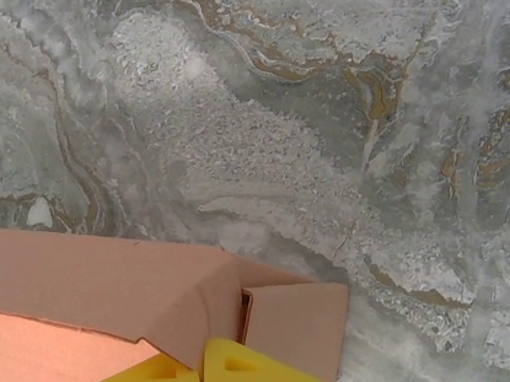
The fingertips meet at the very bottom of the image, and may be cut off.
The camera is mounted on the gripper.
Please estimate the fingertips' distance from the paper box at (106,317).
approximately 21mm

